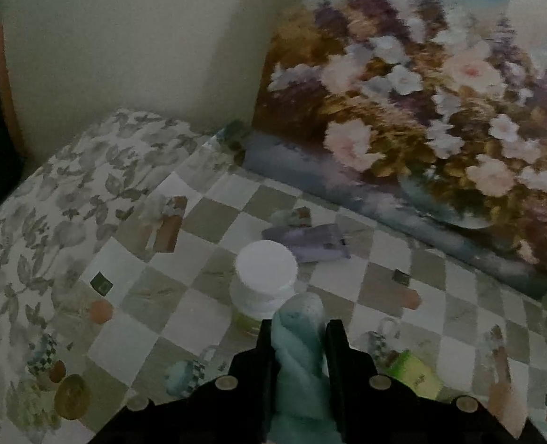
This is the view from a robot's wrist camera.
- Say which is more distant from the camera: the spot at pixel [507, 152] or the spot at pixel [191, 156]. Answer in JSON.
- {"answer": "spot at pixel [191, 156]"}
- What distance separates the spot at pixel [101, 336] from the camera in m? Roughly is fine. Answer in JSON.
- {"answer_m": 0.26}
- How far away from the viewer does the spot at pixel [183, 157] sit in m? Roughly is fine. Answer in JSON.
- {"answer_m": 0.48}
